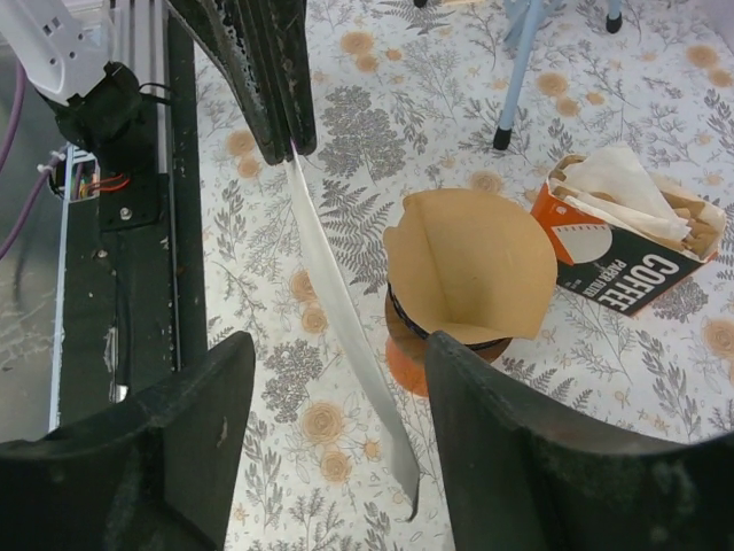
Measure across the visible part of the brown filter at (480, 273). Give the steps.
True span ≈ 10.2 cm
Endpoints: (388, 277), (556, 271)
Span in the image = √((556 - 388)² + (277 - 271)²) = 168 px
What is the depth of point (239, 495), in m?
0.465
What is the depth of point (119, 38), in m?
0.710
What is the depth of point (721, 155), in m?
0.582
